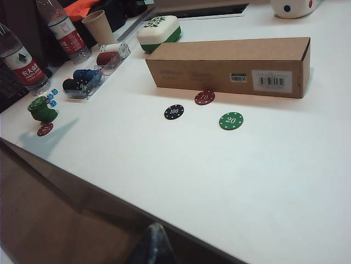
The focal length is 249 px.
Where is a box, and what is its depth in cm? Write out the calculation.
Position in the image: (230, 66)
Opposite edges: (227, 40), (227, 92)
Size in the image = 92 − 40 = 52 px
True size ≈ 9.1 cm
Depth = focal length × true size / size in the image = 249 × 9.1 / 52 = 43.6 cm
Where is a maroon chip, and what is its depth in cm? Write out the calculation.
Position in the image: (204, 97)
Opposite edges: (195, 103), (214, 91)
Size in the image = √((214 − 195)² + (103 − 91)²) = 22 px
True size ≈ 4.1 cm
Depth = focal length × true size / size in the image = 249 × 4.1 / 22 = 46.4 cm
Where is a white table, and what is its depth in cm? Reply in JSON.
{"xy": [263, 182], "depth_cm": 31.1}
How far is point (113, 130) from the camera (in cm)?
48.5
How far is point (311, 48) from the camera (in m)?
0.46
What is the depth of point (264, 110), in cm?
39.4
